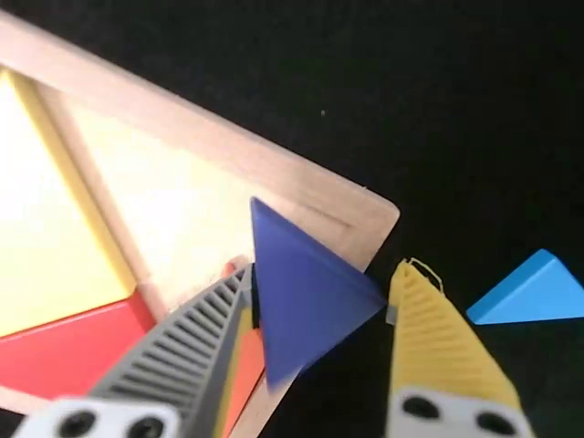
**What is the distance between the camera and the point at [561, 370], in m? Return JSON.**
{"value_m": 0.175}

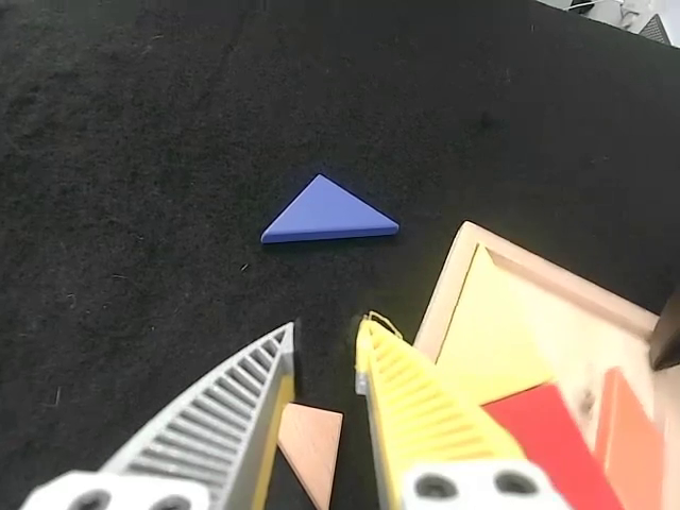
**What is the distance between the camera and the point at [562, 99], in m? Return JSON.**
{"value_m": 0.323}

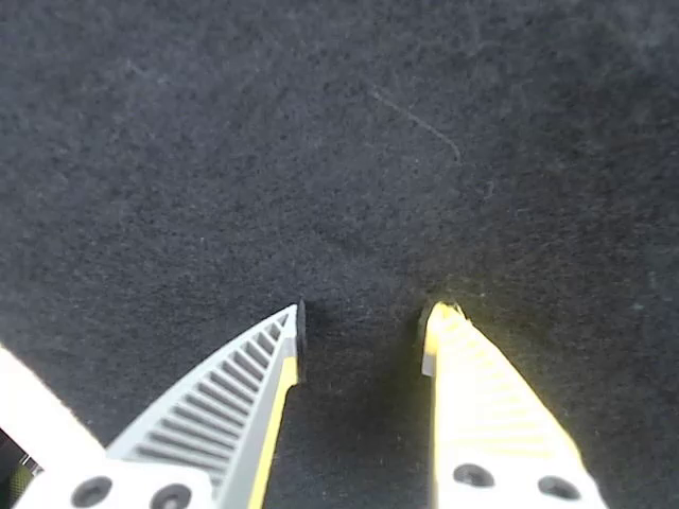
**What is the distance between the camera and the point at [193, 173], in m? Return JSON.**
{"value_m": 0.148}

